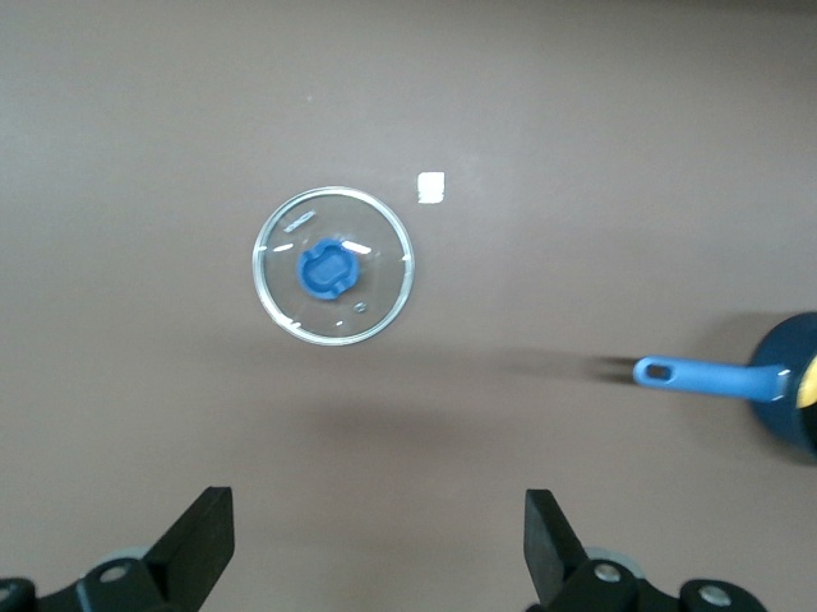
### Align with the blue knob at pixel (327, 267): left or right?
Looks like left.

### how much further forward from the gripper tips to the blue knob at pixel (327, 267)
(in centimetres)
Approximately 34.0 cm.

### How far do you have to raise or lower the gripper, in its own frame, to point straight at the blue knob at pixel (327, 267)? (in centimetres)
Approximately 7.7 cm up.

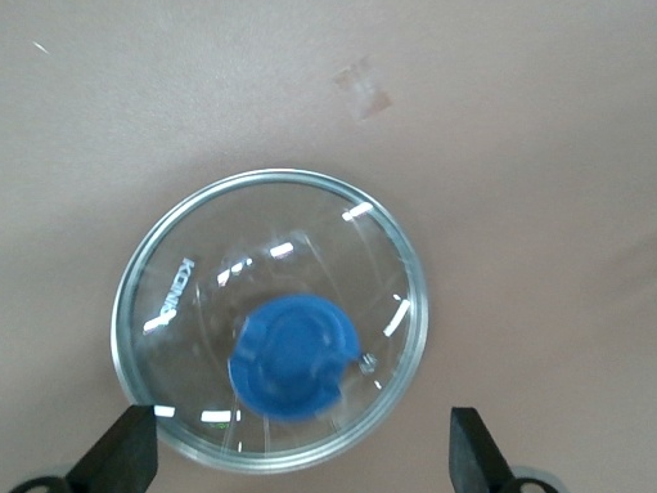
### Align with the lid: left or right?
Looks like left.

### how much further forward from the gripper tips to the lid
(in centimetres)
Approximately 6.7 cm.

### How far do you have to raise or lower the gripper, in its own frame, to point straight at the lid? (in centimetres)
Approximately 2.0 cm up.

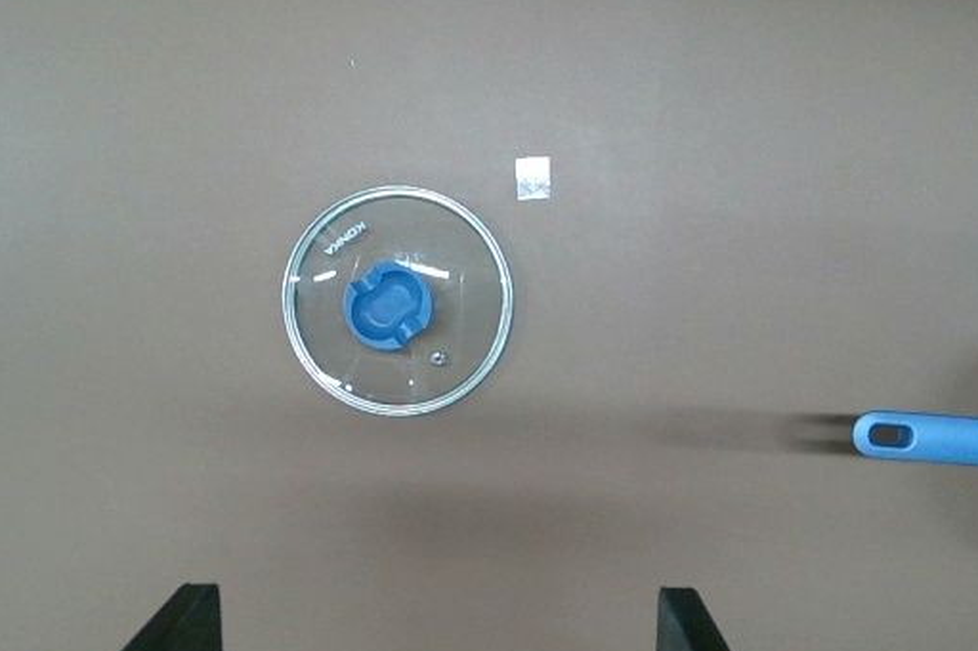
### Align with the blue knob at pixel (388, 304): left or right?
Looks like left.

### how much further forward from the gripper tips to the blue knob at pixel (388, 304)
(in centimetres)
Approximately 35.2 cm.

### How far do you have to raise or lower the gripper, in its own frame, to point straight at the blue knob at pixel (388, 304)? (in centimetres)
Approximately 4.3 cm up.

